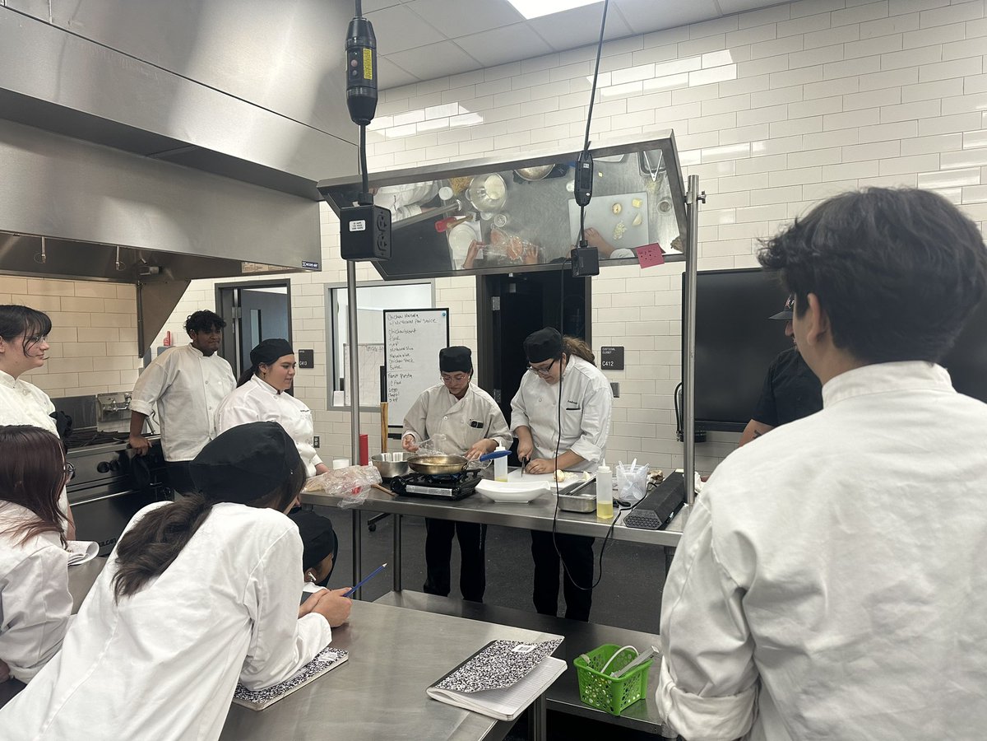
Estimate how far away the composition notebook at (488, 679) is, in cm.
148.4
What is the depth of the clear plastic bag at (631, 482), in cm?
249.4
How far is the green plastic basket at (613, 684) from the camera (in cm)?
217.4
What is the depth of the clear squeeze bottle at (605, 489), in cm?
225.8
